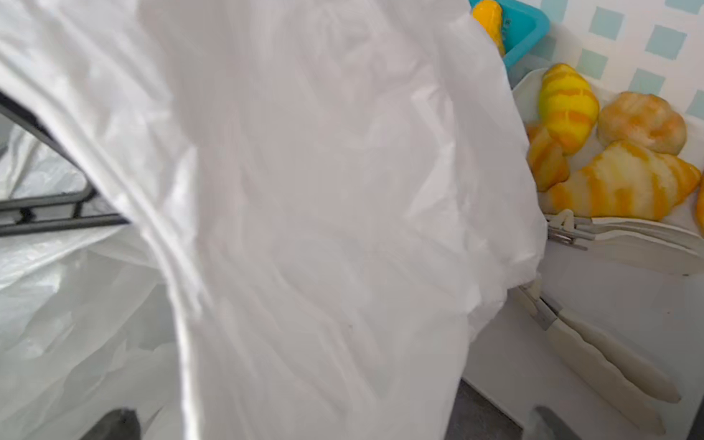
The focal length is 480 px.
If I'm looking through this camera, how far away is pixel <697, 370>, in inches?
roughly 15.6 inches
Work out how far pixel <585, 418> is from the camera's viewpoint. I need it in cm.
roughly 38.5 centimetres
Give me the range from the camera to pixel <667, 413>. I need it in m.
roughly 0.379 metres
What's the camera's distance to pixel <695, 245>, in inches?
roughly 17.6 inches
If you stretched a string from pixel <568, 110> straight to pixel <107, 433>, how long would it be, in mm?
roughly 537 millimetres
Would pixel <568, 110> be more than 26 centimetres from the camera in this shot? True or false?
true
